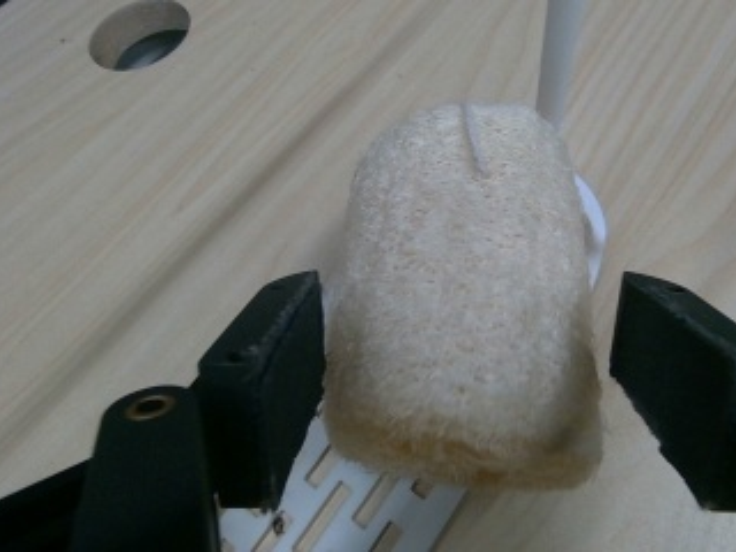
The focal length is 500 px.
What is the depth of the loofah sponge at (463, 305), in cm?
11.3
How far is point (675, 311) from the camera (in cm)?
8.3
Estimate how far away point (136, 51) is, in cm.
24.9
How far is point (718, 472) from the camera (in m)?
0.072
